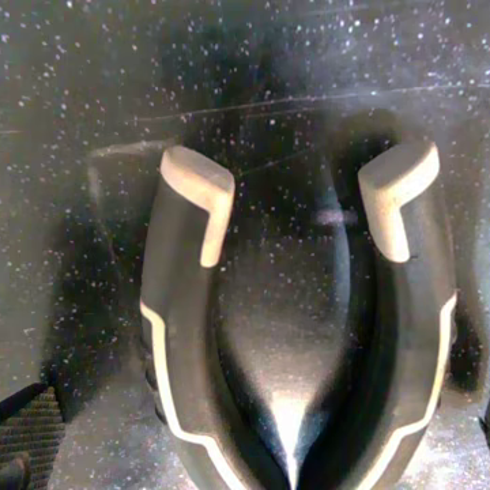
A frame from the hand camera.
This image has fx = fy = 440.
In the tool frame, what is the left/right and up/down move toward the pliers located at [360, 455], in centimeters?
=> 2.0 centimeters to the right and 0.1 centimeters down
